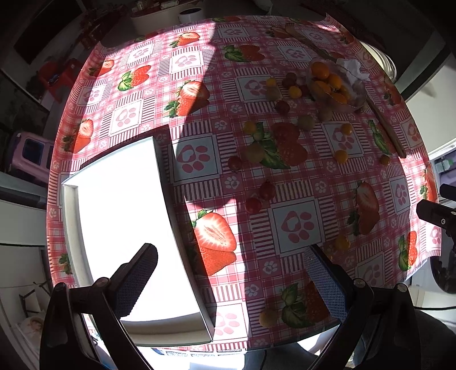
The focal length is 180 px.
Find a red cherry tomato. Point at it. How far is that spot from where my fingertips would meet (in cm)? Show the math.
Where the fingertips would meet: at (229, 240), depth ≈ 13.1 cm
Red cherry tomato: at (266, 191), depth ≈ 23.3 cm
Ahead = object depth - fingertip depth = 23.3 - 13.1 = 10.2 cm
Right of the fingertips ≈ 5.0 cm
Down from the fingertips ≈ -3.8 cm
Total distance = √(ahead² + right² + down²) = √(10.2² + 5.0² + (-3.8)²) = 12.0 cm
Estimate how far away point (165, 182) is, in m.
0.227
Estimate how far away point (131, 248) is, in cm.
21.9
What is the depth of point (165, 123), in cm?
26.2
